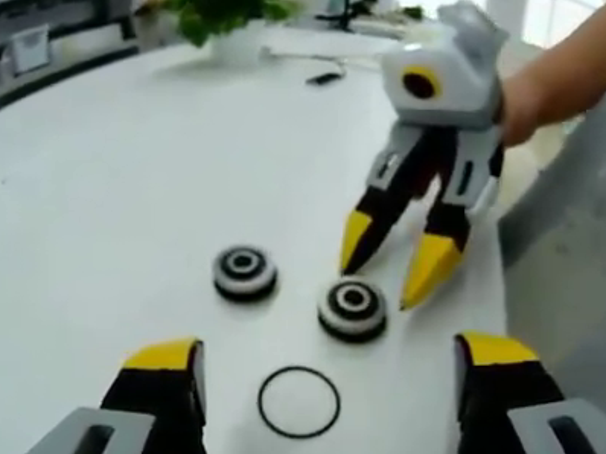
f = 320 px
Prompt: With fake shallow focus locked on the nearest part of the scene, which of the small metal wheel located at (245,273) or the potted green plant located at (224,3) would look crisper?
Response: the small metal wheel

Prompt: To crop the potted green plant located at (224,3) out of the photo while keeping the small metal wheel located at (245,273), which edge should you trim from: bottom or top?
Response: top

